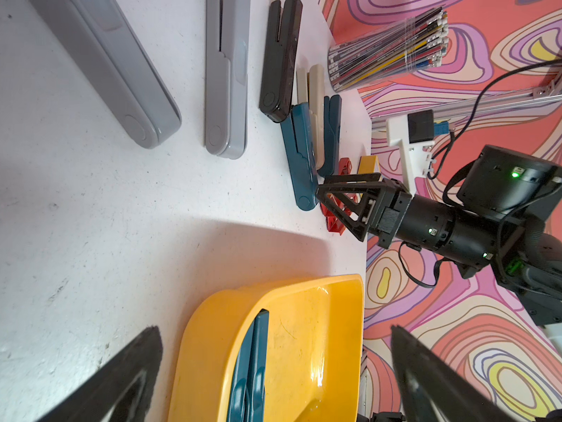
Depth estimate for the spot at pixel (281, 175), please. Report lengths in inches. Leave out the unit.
13

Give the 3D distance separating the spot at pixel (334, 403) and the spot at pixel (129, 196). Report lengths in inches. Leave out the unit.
18

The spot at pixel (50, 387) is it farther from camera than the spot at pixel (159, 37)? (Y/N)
N

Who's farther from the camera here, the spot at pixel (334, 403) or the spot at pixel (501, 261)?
spot at pixel (334, 403)

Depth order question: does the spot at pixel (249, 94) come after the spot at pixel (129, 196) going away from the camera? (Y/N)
Y

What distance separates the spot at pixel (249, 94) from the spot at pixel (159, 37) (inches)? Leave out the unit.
4

